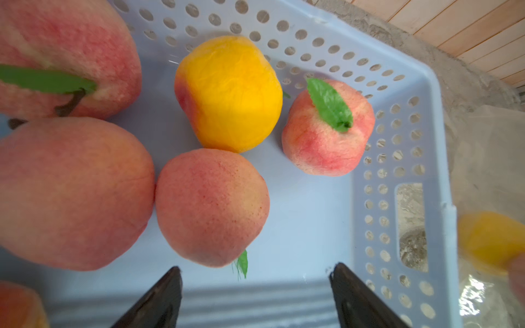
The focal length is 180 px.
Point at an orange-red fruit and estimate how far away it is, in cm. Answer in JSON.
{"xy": [212, 201], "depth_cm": 9.4}
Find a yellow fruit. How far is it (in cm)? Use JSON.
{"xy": [228, 91], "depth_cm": 10.0}
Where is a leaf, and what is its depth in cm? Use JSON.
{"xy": [330, 105], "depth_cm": 13.0}
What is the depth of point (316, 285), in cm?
18.3
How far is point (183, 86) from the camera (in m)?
0.11
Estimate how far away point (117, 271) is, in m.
0.13
